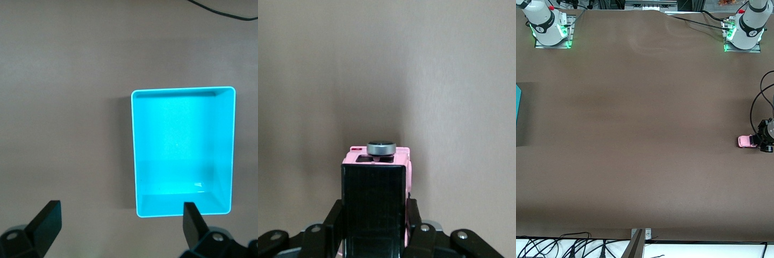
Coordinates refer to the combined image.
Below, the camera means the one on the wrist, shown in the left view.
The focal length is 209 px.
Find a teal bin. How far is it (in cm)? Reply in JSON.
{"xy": [182, 91], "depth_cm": 50.2}
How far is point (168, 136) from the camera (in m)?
0.596
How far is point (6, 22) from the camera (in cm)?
54.0
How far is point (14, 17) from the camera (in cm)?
53.8
